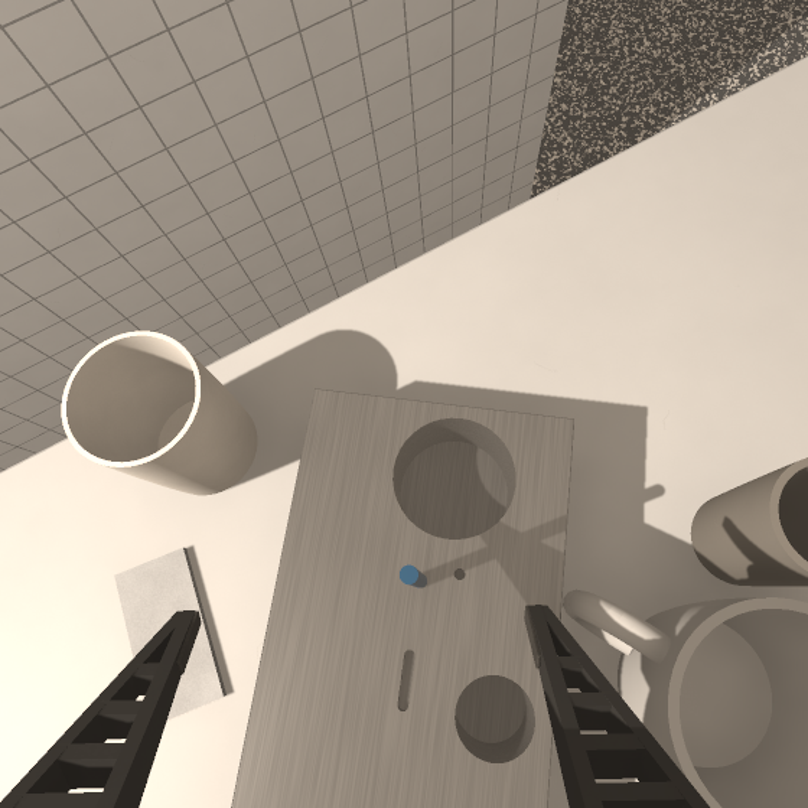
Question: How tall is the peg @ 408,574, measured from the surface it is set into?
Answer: approximately 6.6 centimetres

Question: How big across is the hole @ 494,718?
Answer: approximately 2.9 centimetres

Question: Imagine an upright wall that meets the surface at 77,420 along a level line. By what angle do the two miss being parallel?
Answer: approximately 0 deg

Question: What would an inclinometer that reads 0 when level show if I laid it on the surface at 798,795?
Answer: approximately 87 deg

